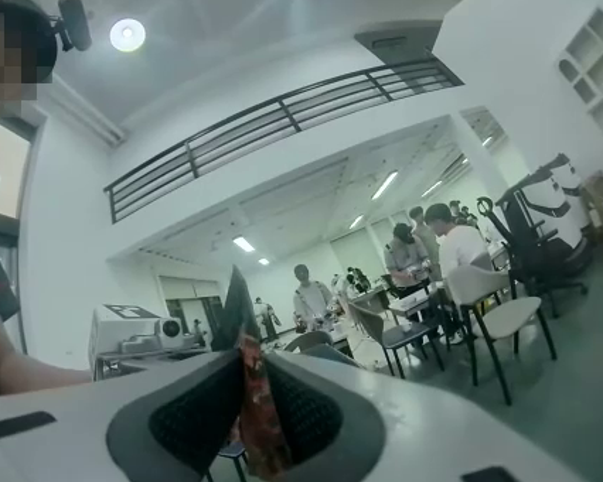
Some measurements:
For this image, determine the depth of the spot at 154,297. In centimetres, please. approximately 330 cm
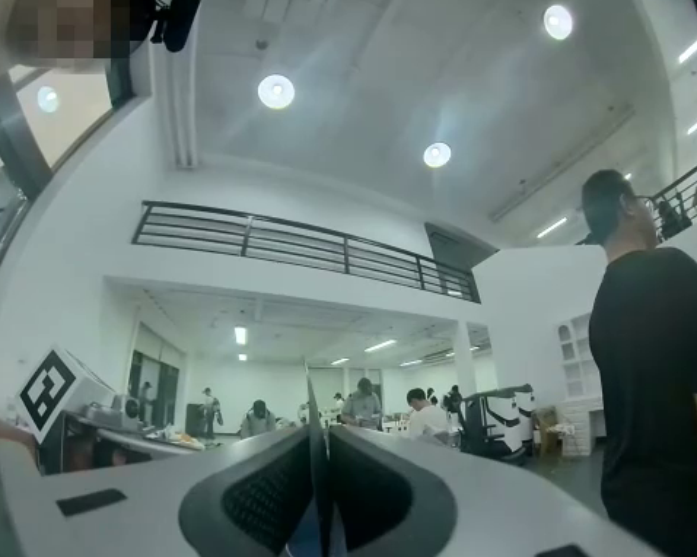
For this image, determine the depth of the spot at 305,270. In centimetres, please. approximately 306 cm
